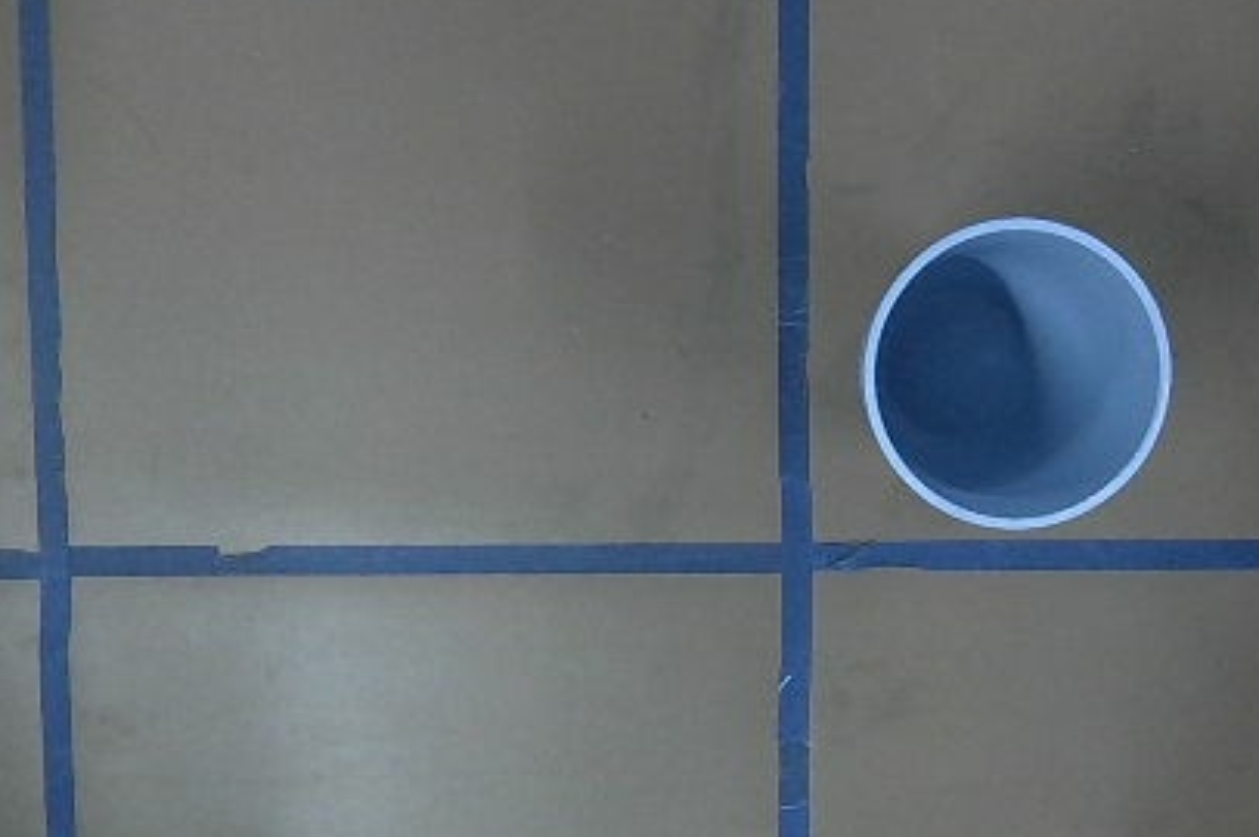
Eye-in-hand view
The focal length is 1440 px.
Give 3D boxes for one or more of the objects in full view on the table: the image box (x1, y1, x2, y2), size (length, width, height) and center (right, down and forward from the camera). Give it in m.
1. blue cup: [862, 217, 1172, 530]; [0.079, 0.069, 0.096]; [0.108, -0.013, 0.417] m

